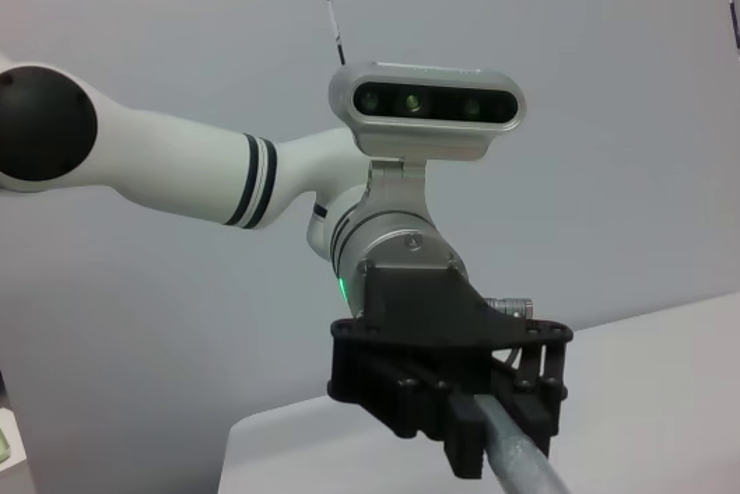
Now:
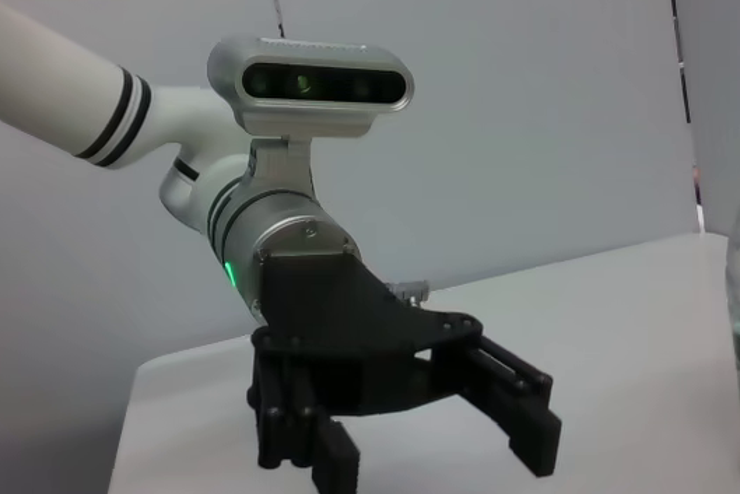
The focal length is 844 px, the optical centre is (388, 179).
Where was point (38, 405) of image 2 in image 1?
[143, 459]
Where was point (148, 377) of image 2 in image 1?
[242, 434]
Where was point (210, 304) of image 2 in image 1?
[295, 364]
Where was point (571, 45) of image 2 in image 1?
[638, 105]
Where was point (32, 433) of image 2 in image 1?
[139, 484]
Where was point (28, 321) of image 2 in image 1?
[133, 382]
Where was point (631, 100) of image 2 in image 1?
[702, 156]
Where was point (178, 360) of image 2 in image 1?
[267, 419]
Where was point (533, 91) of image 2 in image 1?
[601, 152]
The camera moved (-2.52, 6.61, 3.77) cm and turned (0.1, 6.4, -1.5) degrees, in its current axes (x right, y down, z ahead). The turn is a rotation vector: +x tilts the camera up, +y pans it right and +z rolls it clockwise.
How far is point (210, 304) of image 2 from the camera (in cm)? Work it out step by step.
Same point in image 1: (295, 364)
Lens distortion: small
Without the rotation = (295, 364) rotated by (-0.1, -6.4, 1.5) degrees = (193, 365)
Parallax in y = 365 - 304 = 61 px
Pixels from centre = 365 - 179 = 186 px
Depth = (focal length * move down - pixels from centre * move ahead) / parallax = (844 * 6.61 - 186 * 3.77) / 61 = (5578.84 - 701.22) / 61 = 4877.62 / 61 = 80.0 cm
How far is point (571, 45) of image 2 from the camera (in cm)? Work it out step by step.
Same point in image 1: (638, 105)
Lens distortion: small
Without the rotation = (638, 105) rotated by (-0.1, -6.4, 1.5) degrees = (540, 114)
Parallax in y = 114 - 45 = 69 px
Pixels from centre = 114 - 179 = -65 px
Depth = (focal length * move down - pixels from centre * move ahead) / parallax = (844 * 6.61 - (-65) * 3.77) / 69 = (5578.84 - (-245.05)) / 69 = 5823.89 / 69 = 84.4 cm
